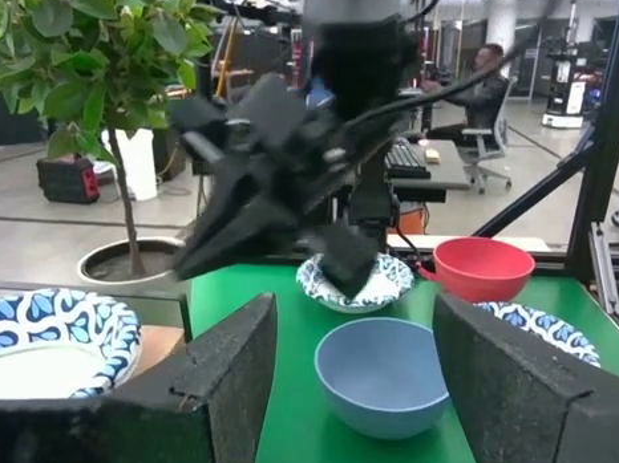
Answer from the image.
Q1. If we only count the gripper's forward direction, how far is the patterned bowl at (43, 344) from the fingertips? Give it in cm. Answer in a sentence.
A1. Along the gripper's pointing direction, the patterned bowl at (43, 344) lies ahead of the fingertips by 17.3cm.

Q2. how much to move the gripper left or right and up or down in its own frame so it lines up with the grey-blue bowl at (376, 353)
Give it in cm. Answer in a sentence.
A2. In the gripper frame, pointing the fingers straight at the grey-blue bowl at (376, 353) calls for a shift of 6.1cm to the right and 25.7cm down.

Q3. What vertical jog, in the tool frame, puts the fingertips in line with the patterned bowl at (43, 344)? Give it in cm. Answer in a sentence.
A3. The TCP, moving up or down in the end effector's frame to center on the patterned bowl at (43, 344), needs to go 12.8cm down.

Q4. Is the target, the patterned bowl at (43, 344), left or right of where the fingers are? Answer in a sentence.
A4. Compared with the jaws, the patterned bowl at (43, 344) is off to the left.

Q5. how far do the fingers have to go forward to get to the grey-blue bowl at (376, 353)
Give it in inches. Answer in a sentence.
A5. The grey-blue bowl at (376, 353) lies ahead of the gripper tips, along the gripper axis, by 13.7in.

